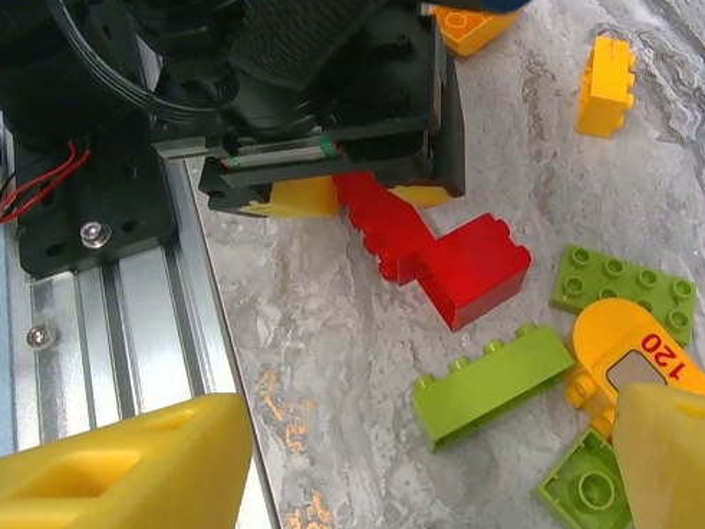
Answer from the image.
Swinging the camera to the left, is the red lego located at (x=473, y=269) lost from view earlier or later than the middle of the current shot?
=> earlier
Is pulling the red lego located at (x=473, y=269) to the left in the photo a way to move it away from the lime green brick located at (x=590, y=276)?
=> yes
